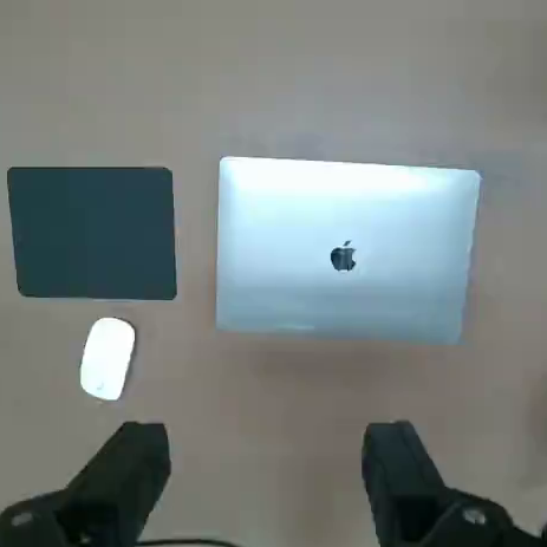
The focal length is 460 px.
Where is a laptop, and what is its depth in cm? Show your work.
Location: (346, 251)
Opposite edges: (217, 242), (470, 257)
Span in the image = sqrt((470 - 217)^2 + (257 - 242)^2) = 253 px
Actual span ≈ 30.5 cm
Depth = focal length * actual span / span in the image = 460 * 30.5 / 253 = 55.5 cm
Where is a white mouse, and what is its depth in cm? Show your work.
Location: (108, 353)
Opposite edges: (84, 353), (129, 363)
Span in the image = sqrt((129 - 84)^2 + (363 - 353)^2) = 46 px
Actual span ≈ 6.0 cm
Depth = focal length * actual span / span in the image = 460 * 6.0 / 46 = 60.0 cm
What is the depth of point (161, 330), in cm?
59.0
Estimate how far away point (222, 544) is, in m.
0.64
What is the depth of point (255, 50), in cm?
52.5
